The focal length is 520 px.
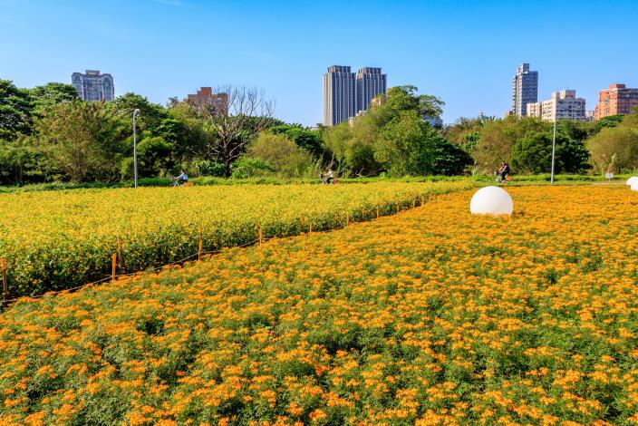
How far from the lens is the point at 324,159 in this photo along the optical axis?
6612cm

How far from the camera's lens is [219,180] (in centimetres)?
3759

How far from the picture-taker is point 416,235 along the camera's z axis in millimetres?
14562

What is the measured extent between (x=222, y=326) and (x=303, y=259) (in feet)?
13.3

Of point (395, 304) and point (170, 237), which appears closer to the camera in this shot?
point (395, 304)

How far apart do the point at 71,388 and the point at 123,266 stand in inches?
229

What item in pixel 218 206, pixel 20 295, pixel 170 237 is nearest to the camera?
pixel 20 295

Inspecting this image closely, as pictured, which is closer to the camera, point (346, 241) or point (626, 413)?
point (626, 413)

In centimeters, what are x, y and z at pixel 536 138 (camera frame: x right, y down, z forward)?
(1914, -656, 4538)

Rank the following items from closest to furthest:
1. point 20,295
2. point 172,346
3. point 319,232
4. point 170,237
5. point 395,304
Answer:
point 172,346
point 395,304
point 20,295
point 170,237
point 319,232

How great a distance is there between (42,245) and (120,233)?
1.77m

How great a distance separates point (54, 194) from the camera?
88.0ft

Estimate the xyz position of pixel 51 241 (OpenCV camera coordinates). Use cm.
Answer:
(-615, 66, 1186)

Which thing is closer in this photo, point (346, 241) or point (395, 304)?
point (395, 304)

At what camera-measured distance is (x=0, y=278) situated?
35.7 feet

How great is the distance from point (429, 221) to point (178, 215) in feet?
26.8

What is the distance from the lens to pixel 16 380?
6.83 m

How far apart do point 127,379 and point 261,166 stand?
37.0 metres

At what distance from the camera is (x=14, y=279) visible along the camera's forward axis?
10789mm

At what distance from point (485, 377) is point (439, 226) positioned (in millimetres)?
9502

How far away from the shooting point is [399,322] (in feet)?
27.2

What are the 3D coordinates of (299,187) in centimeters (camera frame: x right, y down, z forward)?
(-115, -152, 3050)

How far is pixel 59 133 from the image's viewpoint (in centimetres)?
3475
